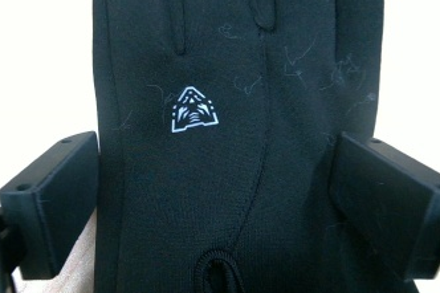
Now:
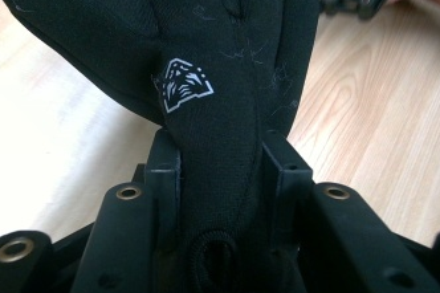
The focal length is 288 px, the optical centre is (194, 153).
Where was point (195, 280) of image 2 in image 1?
moved
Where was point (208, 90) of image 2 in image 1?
moved
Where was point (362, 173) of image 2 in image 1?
out of view
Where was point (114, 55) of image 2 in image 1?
moved
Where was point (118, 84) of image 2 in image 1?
moved
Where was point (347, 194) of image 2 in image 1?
on the gripper
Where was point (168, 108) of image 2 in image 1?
moved
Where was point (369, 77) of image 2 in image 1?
out of view
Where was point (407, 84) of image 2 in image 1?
out of view
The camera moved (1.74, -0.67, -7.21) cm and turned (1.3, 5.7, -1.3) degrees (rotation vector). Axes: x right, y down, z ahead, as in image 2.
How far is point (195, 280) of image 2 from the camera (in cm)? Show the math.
In image 1: it moved, so can't triangulate
Depth ≈ 7.9 cm
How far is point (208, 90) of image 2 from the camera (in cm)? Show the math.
In image 1: it moved, so can't triangulate
Depth ≈ 9.1 cm
